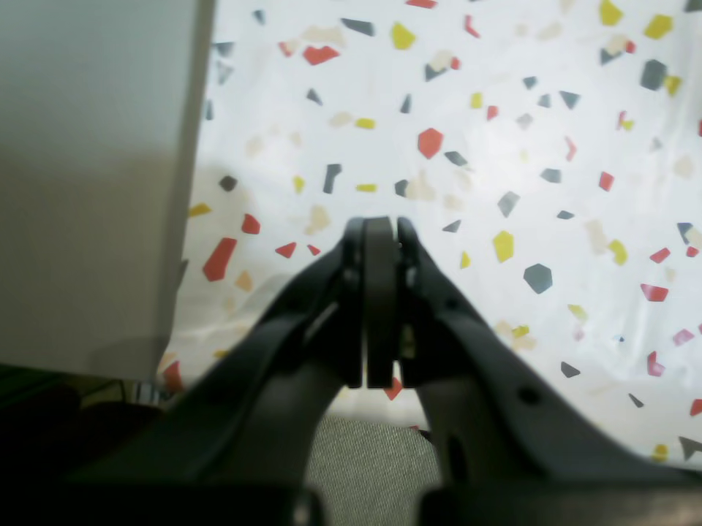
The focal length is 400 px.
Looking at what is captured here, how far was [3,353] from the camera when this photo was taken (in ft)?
0.652

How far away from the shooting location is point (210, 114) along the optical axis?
0.597 ft

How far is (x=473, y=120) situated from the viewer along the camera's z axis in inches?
7.42

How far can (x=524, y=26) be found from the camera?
18.5 cm

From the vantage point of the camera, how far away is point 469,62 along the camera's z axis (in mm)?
187

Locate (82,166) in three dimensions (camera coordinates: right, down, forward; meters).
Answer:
(-0.127, -0.046, 0.196)

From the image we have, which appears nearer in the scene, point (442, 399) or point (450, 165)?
point (442, 399)

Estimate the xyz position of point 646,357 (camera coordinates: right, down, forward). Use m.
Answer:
(0.146, 0.047, 0.185)

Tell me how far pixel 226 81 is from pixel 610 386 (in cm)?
23.1

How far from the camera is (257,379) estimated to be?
6.8cm

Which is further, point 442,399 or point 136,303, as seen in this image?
point 136,303

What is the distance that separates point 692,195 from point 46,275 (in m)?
0.316

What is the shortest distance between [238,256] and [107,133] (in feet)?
0.283

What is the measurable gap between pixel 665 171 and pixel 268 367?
0.213m

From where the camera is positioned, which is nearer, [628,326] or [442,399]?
[442,399]

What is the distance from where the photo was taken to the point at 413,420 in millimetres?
178

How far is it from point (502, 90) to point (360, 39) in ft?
0.236

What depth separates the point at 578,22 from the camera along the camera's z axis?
0.184 metres

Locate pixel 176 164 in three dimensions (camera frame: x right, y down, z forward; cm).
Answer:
(-8.2, -4.7, 19.5)

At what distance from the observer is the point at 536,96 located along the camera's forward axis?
0.612 feet

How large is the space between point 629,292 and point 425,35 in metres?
0.159
